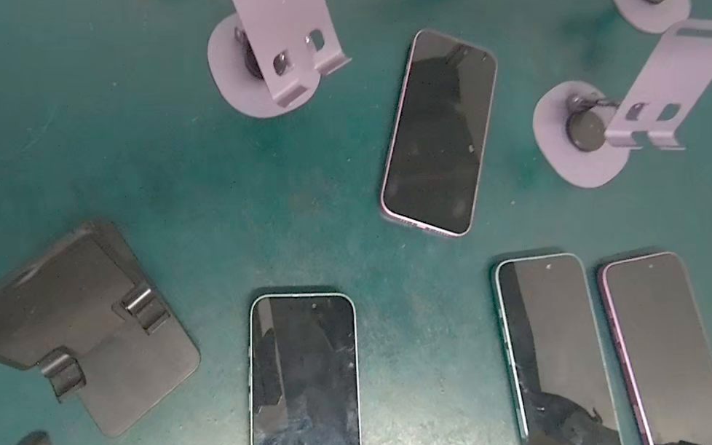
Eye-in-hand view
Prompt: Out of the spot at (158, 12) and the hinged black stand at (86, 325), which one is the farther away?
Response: The spot at (158, 12)

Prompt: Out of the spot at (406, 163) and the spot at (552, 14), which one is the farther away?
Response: The spot at (552, 14)

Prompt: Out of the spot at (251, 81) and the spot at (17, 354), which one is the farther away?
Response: The spot at (251, 81)

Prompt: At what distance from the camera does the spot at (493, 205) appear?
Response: Approx. 39.5 centimeters

